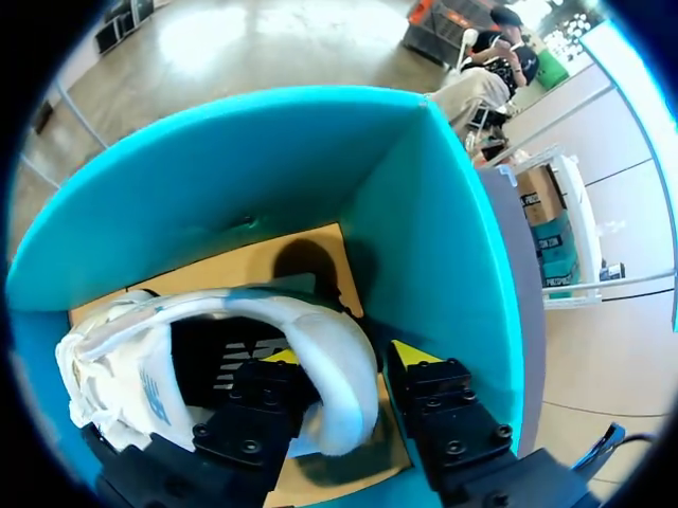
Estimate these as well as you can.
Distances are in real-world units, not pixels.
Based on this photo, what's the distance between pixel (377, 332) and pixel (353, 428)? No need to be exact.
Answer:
Looks like 4 inches.
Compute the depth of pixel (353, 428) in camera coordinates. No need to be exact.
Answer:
The camera is 2 inches from pixel (353, 428).
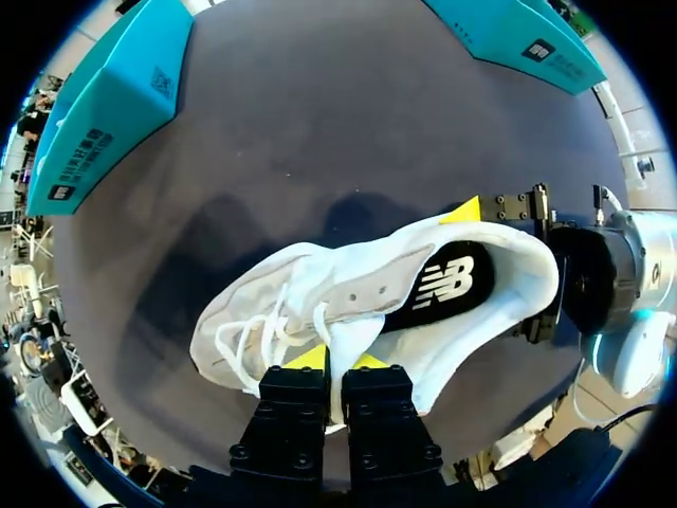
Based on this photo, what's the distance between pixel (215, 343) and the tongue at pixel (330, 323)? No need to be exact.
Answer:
Looks like 3 inches.
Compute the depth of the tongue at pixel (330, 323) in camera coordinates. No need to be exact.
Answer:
The camera is 4 inches from the tongue at pixel (330, 323).
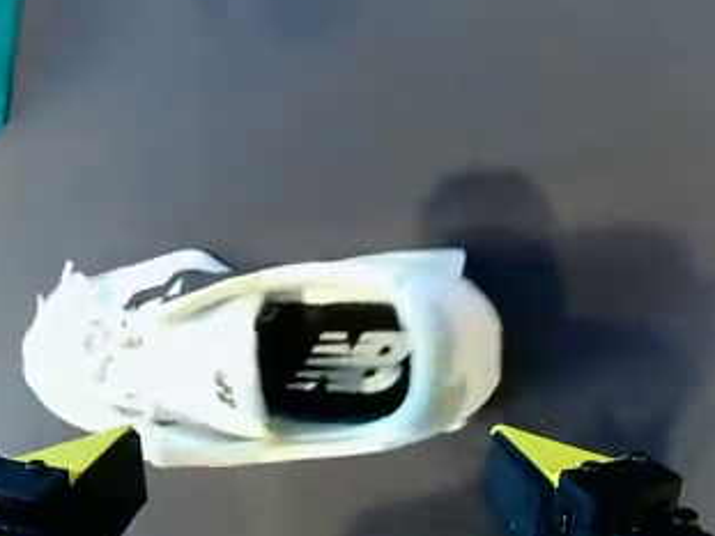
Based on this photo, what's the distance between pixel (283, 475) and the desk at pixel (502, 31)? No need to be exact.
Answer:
Looks like 12 inches.
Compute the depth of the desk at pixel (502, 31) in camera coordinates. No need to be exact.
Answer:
The camera is 10 inches from the desk at pixel (502, 31).
